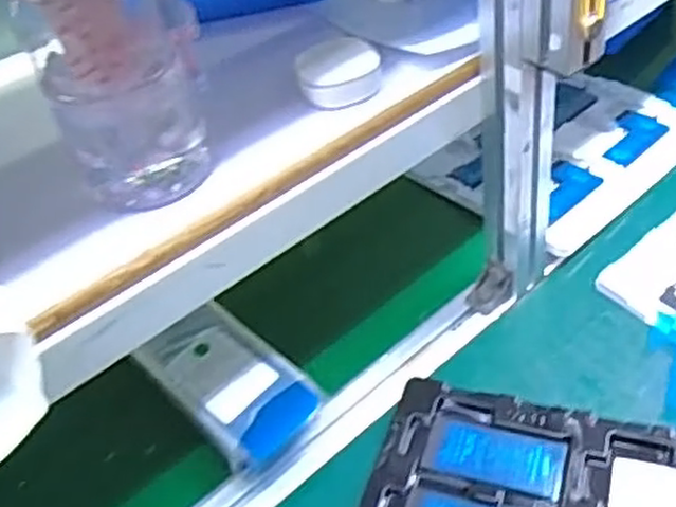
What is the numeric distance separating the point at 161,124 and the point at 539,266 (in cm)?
36.6

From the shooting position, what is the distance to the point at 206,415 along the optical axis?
57.8 centimetres

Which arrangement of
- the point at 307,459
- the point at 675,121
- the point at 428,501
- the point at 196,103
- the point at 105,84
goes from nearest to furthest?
the point at 105,84, the point at 196,103, the point at 428,501, the point at 307,459, the point at 675,121

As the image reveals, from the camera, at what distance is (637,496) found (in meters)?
0.583

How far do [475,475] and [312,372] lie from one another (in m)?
0.161

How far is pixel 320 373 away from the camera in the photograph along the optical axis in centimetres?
63.6

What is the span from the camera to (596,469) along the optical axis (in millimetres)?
528

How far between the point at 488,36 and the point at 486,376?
0.274 metres

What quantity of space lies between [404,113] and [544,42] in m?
0.110

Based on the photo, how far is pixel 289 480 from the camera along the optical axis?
1.924 ft

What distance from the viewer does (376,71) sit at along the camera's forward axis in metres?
0.520

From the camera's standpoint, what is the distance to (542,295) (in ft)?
2.227

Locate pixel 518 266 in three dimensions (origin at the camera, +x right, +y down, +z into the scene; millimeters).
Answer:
(162, 11, 655)

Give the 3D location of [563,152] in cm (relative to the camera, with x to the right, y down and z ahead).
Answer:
(24.7, -10.9, 79.3)

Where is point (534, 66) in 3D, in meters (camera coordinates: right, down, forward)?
(0.140, -0.132, 0.511)

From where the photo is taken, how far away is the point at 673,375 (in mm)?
591

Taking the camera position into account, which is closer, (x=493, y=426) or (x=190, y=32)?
(x=190, y=32)

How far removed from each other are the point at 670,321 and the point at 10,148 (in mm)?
567

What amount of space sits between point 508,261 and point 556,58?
22.6cm

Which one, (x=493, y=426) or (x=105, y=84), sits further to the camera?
(x=493, y=426)

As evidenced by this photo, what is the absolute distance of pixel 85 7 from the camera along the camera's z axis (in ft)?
1.353

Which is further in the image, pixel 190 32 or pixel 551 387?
pixel 551 387

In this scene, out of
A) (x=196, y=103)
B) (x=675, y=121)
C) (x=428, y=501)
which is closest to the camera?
(x=196, y=103)
